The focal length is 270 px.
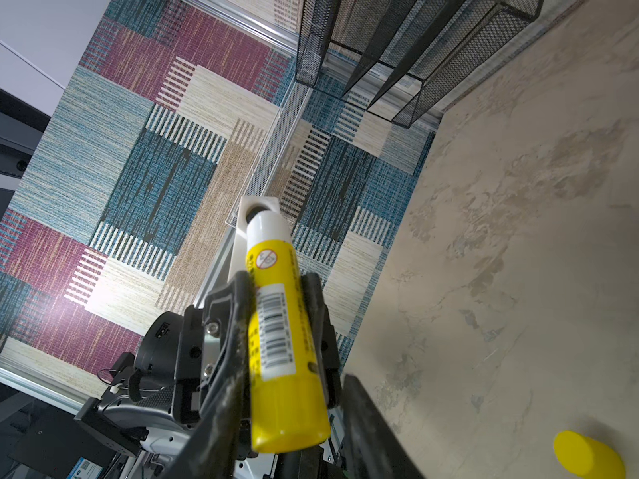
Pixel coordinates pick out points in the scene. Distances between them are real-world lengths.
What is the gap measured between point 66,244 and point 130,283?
0.606 ft

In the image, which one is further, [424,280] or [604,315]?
[424,280]

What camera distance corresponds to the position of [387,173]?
0.784 meters

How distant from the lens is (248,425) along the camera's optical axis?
0.119m

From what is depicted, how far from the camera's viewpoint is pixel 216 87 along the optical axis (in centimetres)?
70.3

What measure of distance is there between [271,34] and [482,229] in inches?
27.08

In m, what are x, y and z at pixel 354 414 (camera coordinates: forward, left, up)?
(0.077, -0.009, -0.046)

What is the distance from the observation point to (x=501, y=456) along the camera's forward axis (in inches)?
10.72

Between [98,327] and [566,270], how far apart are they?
896 mm

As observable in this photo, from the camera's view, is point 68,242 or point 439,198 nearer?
point 439,198

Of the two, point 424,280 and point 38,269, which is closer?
point 424,280

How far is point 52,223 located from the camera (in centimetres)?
61.9

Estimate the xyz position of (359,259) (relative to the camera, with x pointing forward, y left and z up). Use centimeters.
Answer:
(76.4, -10.5, -5.1)

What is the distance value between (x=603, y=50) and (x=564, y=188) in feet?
0.564

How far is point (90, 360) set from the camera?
0.632 meters

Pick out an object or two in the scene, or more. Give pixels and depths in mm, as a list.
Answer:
- glue stick (277, 323): 98 mm

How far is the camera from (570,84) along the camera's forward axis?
38.0cm

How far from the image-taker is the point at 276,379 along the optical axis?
0.088 m
